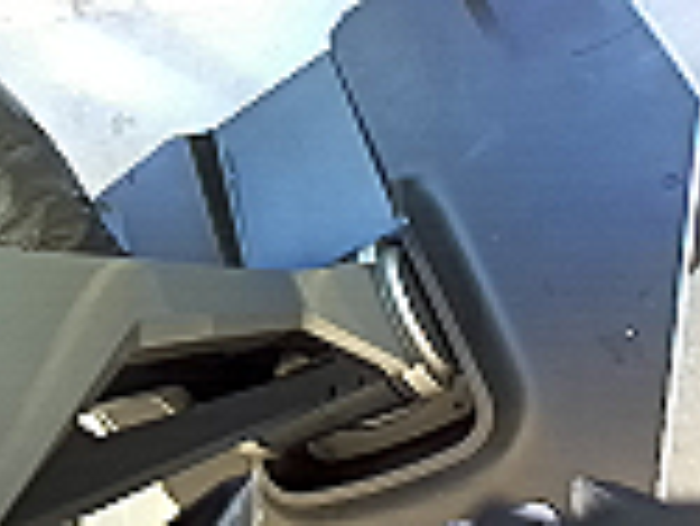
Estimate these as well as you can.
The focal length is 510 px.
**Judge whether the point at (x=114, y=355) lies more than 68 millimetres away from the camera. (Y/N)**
Y

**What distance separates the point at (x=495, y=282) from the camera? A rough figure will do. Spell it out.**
Three hundred eighty-six millimetres

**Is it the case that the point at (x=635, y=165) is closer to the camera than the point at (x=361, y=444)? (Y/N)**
Y

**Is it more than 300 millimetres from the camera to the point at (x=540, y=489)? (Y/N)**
Y

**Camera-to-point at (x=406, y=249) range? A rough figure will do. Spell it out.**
Three hundred eighty-seven millimetres

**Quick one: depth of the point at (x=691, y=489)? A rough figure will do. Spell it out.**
Six hundred ten millimetres

